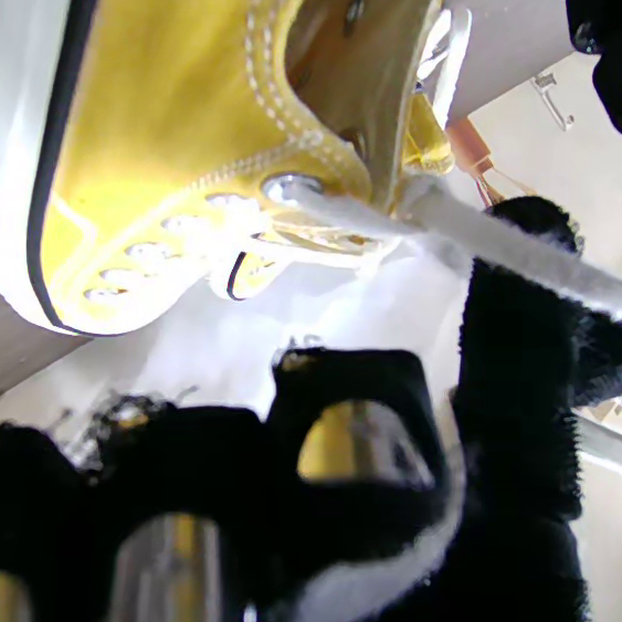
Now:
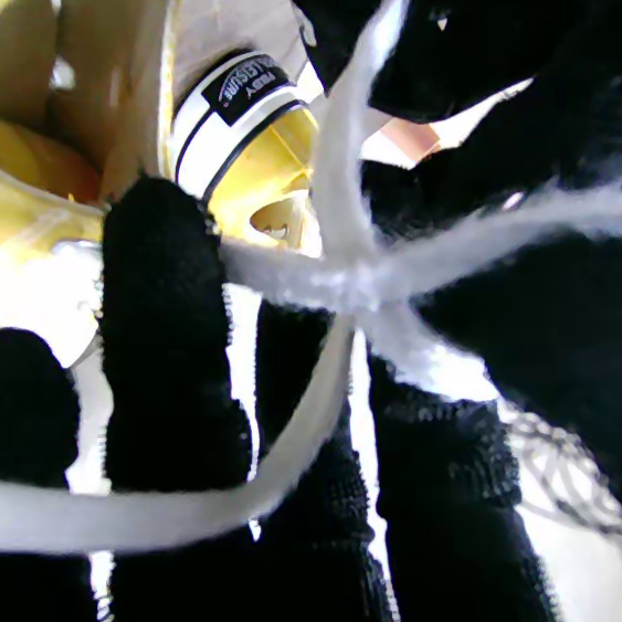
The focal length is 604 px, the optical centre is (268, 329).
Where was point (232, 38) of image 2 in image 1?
hidden
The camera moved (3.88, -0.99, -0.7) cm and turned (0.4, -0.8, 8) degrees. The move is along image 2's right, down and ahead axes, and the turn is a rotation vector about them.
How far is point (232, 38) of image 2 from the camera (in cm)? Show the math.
Match in image 1: hidden, so can't triangulate
Depth by eye ~ 23.6 cm
